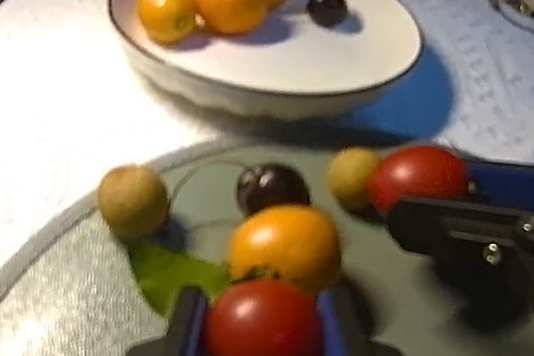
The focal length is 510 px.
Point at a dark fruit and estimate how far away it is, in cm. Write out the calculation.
Position in the image: (266, 185)
Endpoints: (235, 193), (304, 180)
Apparent size = √((304 - 235)² + (193 - 180)²) = 70 px
True size ≈ 2.5 cm
Distance from the camera = focal length × true size / apparent size = 510 × 2.5 / 70 = 18.2 cm
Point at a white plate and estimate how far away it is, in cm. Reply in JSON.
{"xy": [294, 68], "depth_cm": 27.7}
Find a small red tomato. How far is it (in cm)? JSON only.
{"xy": [261, 332], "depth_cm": 10.4}
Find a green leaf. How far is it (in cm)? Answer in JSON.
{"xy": [163, 272], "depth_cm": 17.1}
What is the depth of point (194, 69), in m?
0.26
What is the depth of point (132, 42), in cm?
22.9
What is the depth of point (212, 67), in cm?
26.7
